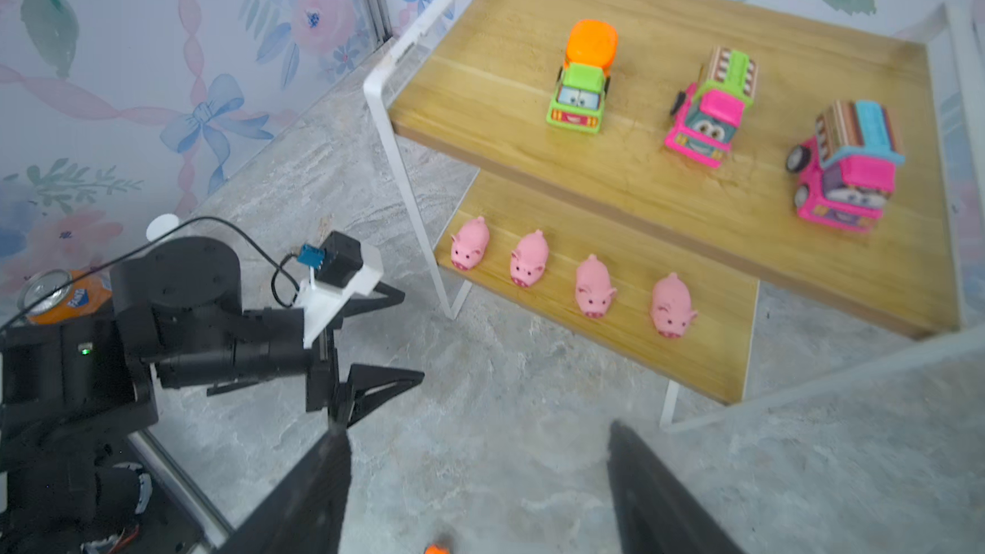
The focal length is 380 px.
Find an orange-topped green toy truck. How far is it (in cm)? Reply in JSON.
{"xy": [577, 107], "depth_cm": 20.4}
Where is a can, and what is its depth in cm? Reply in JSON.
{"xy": [77, 299], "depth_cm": 42.9}
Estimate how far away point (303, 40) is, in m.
0.708
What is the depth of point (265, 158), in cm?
65.9
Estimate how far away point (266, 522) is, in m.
0.065
